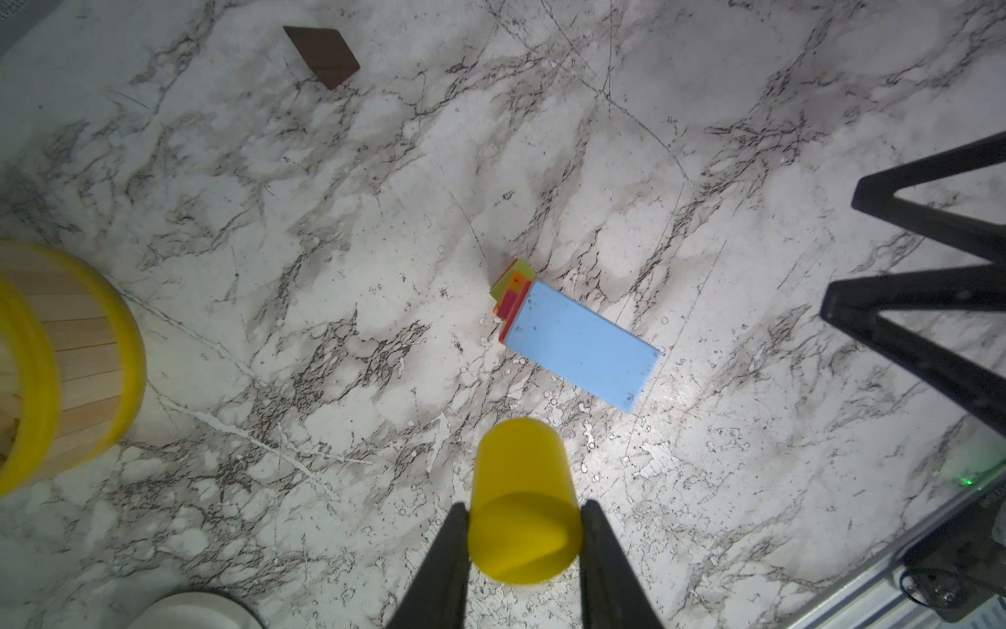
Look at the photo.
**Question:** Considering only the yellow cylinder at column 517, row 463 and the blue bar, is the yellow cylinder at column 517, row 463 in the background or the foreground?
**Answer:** the foreground

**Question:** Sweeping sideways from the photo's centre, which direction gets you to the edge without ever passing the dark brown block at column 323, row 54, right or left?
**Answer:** right

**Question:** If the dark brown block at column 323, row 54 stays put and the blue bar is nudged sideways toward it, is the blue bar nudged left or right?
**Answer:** left

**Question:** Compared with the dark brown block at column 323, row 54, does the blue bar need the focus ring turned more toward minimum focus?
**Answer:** yes

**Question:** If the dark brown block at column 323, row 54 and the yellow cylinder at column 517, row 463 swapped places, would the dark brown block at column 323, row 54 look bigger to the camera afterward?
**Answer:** yes

